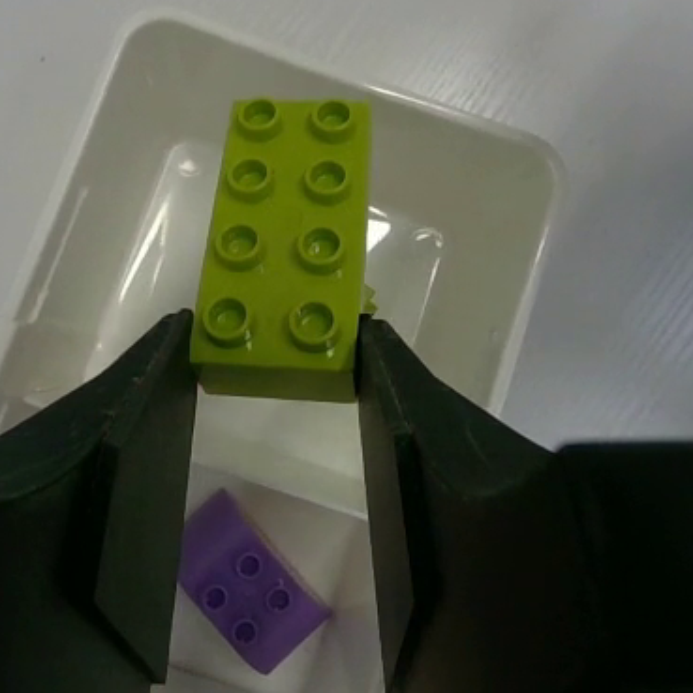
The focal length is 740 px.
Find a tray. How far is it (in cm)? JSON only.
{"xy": [530, 168], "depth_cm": 22.7}
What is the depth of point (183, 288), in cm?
29.5
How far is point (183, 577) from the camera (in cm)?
26.0
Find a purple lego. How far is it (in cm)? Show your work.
Pixel: (250, 598)
Edge pixels: (204, 614), (275, 553)
Size in the image = √((275 − 204)² + (614 − 553)²) = 94 px
Physical size ≈ 3.2 cm
Depth = focal length × physical size ÷ size in the image = 740 × 3.2 ÷ 94 = 25.2 cm
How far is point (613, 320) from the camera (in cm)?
30.9
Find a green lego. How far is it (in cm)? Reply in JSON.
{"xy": [280, 248], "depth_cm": 14.2}
